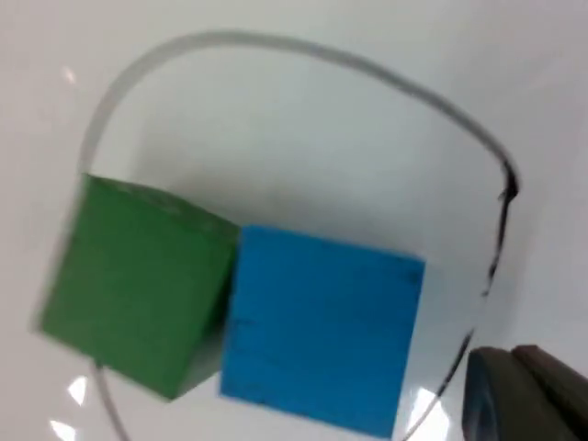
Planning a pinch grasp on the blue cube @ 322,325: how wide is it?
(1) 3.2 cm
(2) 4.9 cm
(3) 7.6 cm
2
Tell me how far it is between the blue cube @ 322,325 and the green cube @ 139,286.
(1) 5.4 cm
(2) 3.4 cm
1
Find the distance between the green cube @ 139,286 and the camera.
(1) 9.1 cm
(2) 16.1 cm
2
